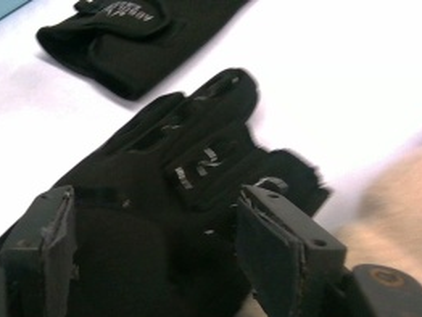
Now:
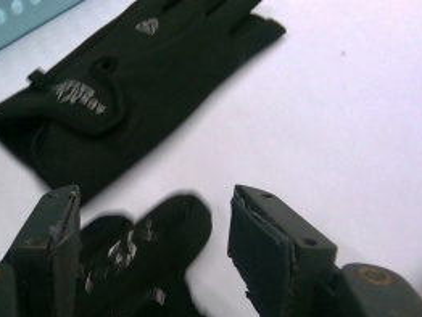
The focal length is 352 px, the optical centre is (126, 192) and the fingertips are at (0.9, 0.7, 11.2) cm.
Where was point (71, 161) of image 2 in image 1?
[128, 60]
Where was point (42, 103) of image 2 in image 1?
[94, 20]
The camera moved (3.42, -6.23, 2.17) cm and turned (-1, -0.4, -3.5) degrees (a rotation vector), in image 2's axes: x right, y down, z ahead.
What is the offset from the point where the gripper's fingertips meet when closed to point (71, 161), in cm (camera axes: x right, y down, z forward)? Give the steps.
In image 1: (128, 60)
Lens distortion: small
Without the rotation = (128, 60) rotated by (1, 0.4, 3.5) degrees = (139, 53)
Parallax in y = 53 − 161 = -108 px
Pixels from centre = 53 − 192 = -139 px
Depth = (focal length × move down − pixels from centre × move ahead) ÷ parallax = (352 × (-6.23) − (-139) × 2.17) ÷ (-108) = (-2192.96 − (-301.63)) ÷ (-108) = -1891.33 ÷ (-108) = 17.5 cm
Right of the camera = (x − centre x) × depth ÷ focal length = (71 − 126) × 17.5 ÷ 352 = -2.7 cm
Down from the camera = (y − centre y) × depth ÷ focal length = (161 − 192) × 17.5 ÷ 352 = -1.5 cm
From the fingertips = (right, down, depth) − fingertips = (-2.7, -1.5, 17.5) − (0.9, 0.7, 11.2) = (-3.6, -2.2, 6.3) cm
Is that point where the fingertips would close? no
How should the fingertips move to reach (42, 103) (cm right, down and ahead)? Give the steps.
In image 1: (94, 20)
Lens distortion: small
Without the rotation = (94, 20) rotated by (1, 0.4, 3.5) degrees = (107, 11)
Parallax in y = 11 − 103 = -92 px
Pixels from centre = 11 − 192 = -181 px
Depth = (focal length × move down − pixels from centre × move ahead) ÷ parallax = (352 × (-6.23) − (-181) × 2.17) ÷ (-92) = (-2192.96 − (-392.77)) ÷ (-92) = -1800.19 ÷ (-92) = 19.6 cm
Right of the camera = (x − centre x) × depth ÷ focal length = (42 − 126) × 19.6 ÷ 352 = -4.7 cm
Down from the camera = (y − centre y) × depth ÷ focal length = (103 − 192) × 19.6 ÷ 352 = -5.0 cm
From the fingertips = (right, down, depth) − fingertips = (-4.7, -5.0, 19.6) − (0.9, 0.7, 11.2) = (-5.6, -5.7, 8.4) cm
Is that point where the fingertips would close? no
